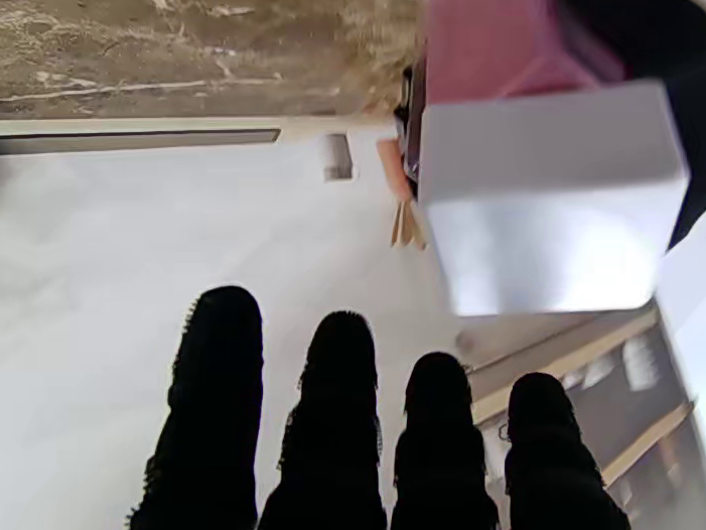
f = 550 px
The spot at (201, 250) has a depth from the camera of 26.8 inches.
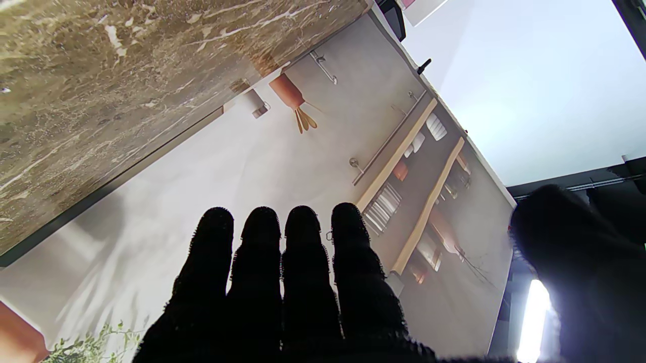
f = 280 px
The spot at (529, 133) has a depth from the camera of 80.5 inches.
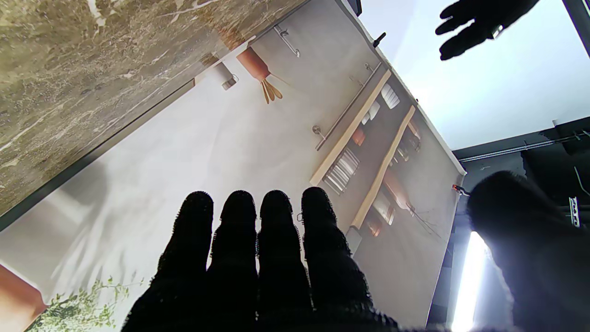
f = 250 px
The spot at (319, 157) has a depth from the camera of 32.8 inches.
